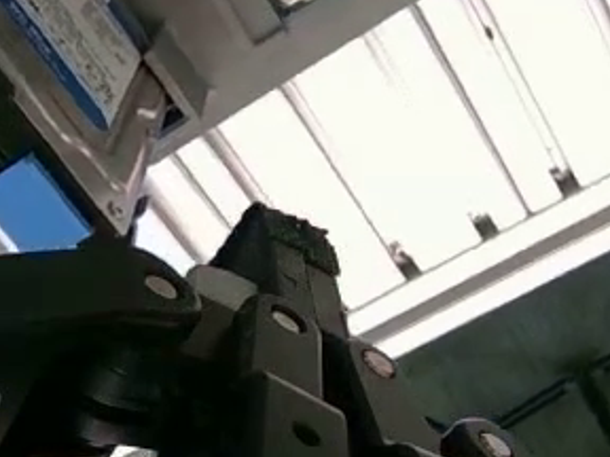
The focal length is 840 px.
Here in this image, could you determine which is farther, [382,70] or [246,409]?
[382,70]

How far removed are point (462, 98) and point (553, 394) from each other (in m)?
1.182

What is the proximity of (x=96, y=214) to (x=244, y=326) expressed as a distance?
0.112 metres

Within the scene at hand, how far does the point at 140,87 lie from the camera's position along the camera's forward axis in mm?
296

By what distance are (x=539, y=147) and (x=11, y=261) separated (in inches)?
12.63

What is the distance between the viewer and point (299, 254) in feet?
0.510

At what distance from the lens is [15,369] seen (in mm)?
93

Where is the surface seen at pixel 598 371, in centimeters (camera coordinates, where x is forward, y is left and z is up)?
(143.7, -48.8, -24.1)

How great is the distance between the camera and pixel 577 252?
406 mm

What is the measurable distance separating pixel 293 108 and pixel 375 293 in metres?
0.102

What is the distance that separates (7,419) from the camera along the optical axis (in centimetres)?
9.4

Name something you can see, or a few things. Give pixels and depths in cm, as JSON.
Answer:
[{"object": "disk", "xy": [28, 13], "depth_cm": 23.7}]

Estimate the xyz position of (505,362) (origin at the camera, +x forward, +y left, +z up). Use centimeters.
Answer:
(145.4, -33.8, -23.1)

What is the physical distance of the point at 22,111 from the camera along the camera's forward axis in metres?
0.205

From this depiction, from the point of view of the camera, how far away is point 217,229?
0.397 metres

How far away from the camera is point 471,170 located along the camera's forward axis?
0.389m

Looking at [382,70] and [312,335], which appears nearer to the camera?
[312,335]

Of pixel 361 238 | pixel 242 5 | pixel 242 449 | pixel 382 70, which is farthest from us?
pixel 361 238
